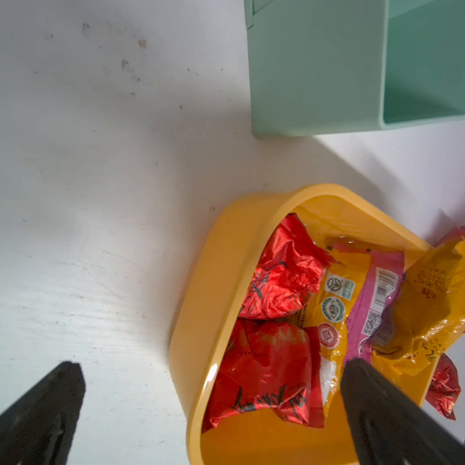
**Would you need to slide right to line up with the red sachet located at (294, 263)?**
Yes

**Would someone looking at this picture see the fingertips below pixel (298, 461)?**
No

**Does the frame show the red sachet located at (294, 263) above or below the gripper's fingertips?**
Above

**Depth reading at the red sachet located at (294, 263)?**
161 millimeters

